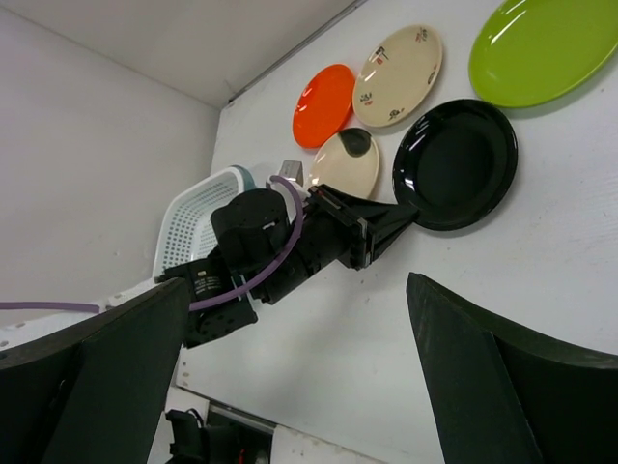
How far ahead, along the approach direction, is the lime green plate near (537, 48) from the gripper fingers? Answer in a sentence.
Only counting the approach direction, the lime green plate near (537, 48) is forward of the fingertip plane by 322 millimetres.
How much space is there between your fingertips and the glossy black plate near (456, 159)? Answer in a sentence.
From the fingertips, the distance to the glossy black plate near (456, 159) comes to 351 millimetres.
How far across, left or right, is the lime green plate near (537, 48) from the jaws? Answer in a sentence.
The left-right offset of the lime green plate near (537, 48) with respect to the end effector is 245 millimetres right.
